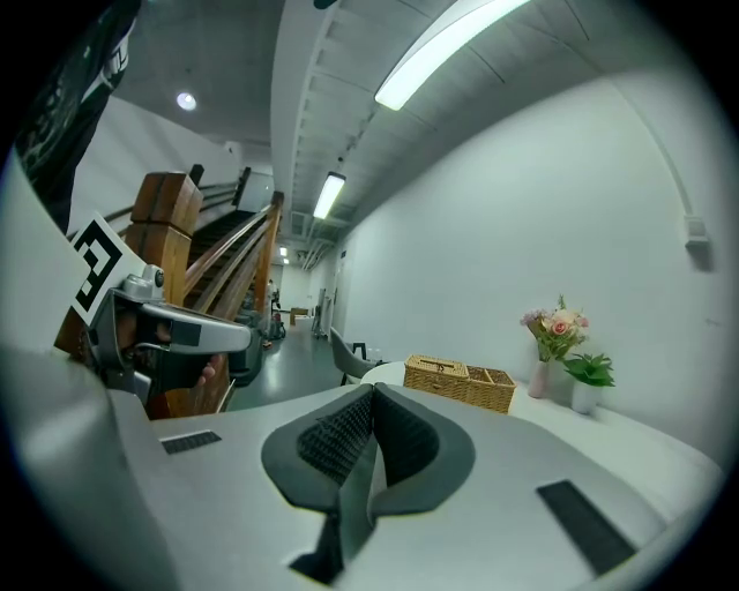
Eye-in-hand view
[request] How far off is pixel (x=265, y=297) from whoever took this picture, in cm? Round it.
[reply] 237cm.
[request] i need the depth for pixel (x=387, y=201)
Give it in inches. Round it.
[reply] 78in.
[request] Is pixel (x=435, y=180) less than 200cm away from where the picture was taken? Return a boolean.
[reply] True
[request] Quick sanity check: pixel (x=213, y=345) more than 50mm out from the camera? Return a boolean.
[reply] True
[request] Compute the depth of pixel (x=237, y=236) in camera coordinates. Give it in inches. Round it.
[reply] 40in.
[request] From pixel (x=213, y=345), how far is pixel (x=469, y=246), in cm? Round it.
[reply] 110cm.
